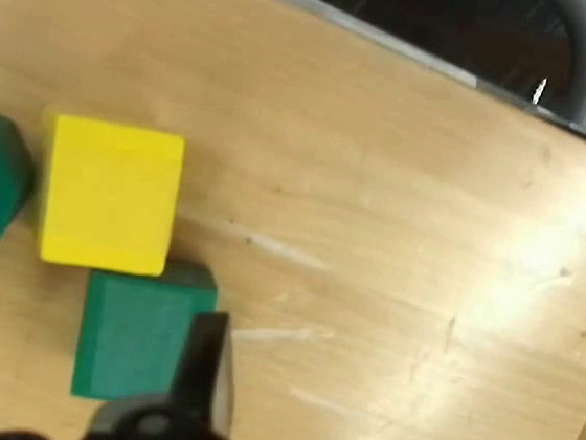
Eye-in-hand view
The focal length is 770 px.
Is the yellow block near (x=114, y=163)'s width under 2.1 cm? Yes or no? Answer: No.
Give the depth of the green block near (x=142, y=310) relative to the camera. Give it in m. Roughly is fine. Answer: 0.23 m.
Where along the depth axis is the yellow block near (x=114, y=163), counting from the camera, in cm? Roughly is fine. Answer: 20 cm.
